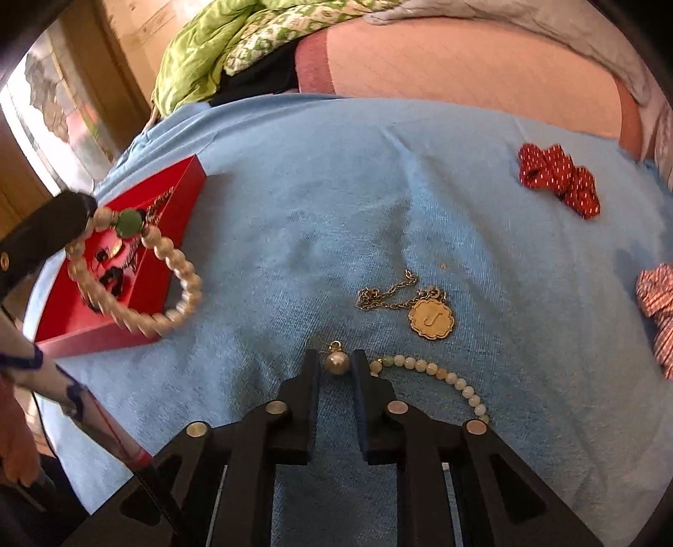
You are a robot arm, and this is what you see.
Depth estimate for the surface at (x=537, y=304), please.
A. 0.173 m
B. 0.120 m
B
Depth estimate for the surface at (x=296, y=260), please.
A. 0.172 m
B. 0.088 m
A
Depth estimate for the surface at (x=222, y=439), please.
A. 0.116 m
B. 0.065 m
B
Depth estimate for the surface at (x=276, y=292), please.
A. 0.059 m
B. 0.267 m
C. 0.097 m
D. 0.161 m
D
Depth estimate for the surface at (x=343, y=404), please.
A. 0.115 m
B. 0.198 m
A
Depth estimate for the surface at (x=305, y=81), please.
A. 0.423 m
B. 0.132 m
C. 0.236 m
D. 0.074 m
A
